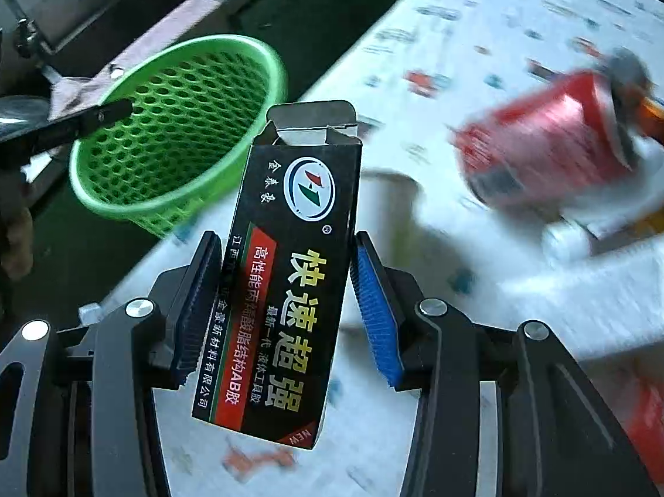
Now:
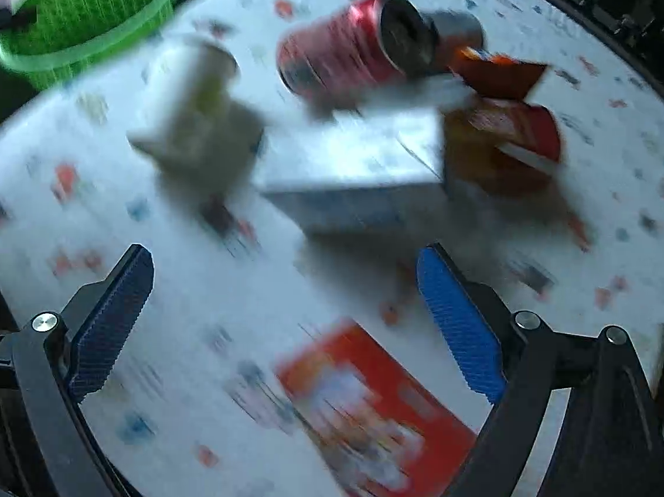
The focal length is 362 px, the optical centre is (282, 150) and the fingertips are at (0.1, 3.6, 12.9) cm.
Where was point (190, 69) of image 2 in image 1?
[380, 214]
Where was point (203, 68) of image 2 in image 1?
[391, 208]
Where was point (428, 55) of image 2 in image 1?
[636, 132]
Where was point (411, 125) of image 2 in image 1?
out of view
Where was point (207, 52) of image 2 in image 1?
[391, 186]
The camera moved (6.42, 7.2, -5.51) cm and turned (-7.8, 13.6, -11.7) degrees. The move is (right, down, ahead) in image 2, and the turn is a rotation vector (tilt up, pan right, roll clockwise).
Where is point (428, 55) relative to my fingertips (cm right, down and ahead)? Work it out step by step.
Same point in image 1: (636, 132)
Lens distortion: too large to triangulate
Depth ≈ 22.9 cm
Right of the camera ≈ 10.1 cm
Down from the camera ≈ -6.6 cm
Offset = (right, down, depth) - fingertips = (10.1, -6.6, 22.9) - (0.1, 3.6, 12.9) = (10.0, -10.2, 10.0) cm
Between the fingers? no
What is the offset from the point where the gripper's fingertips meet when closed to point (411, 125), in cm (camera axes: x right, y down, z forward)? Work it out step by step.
Same point in image 1: out of view, so can't triangulate
Depth ≈ 17.1 cm
Right of the camera ≈ 6.4 cm
Down from the camera ≈ -1.2 cm
Offset = (right, down, depth) - fingertips = (6.4, -1.2, 17.1) - (0.1, 3.6, 12.9) = (6.3, -4.8, 4.2) cm
Between the fingers? no
